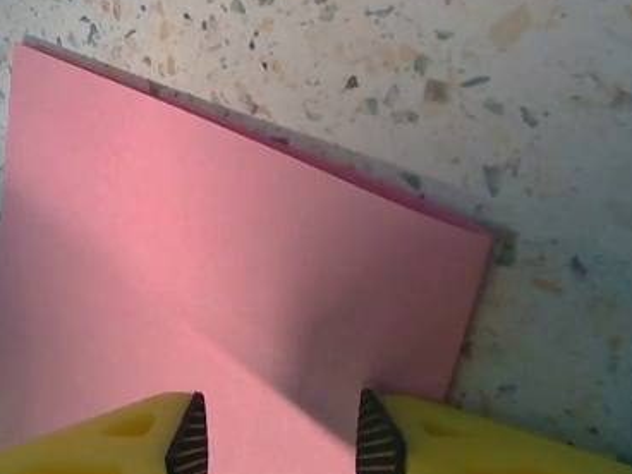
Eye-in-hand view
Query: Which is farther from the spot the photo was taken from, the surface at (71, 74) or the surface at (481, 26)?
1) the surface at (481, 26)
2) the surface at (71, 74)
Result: 2)
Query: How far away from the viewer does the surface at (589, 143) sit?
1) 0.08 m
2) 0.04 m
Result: 1)
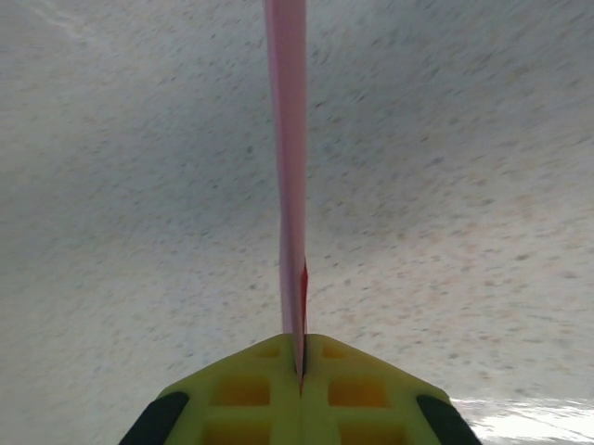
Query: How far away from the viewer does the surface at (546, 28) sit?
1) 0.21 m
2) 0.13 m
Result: 1)
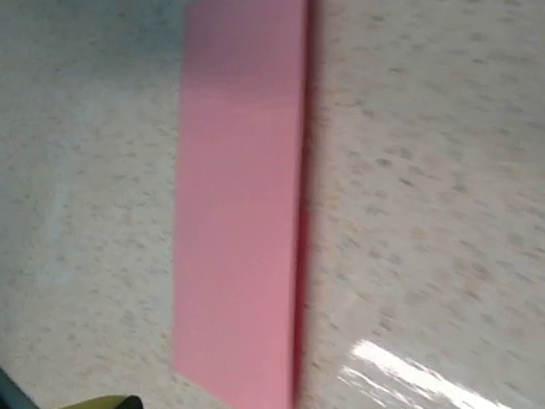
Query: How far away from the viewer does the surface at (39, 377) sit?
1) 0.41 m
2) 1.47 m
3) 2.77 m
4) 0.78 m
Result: 1)
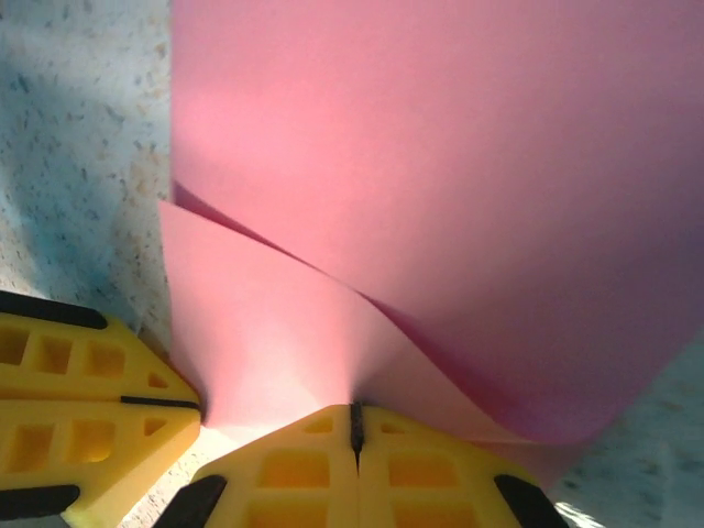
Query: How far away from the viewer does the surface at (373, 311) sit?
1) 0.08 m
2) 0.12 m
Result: 1)
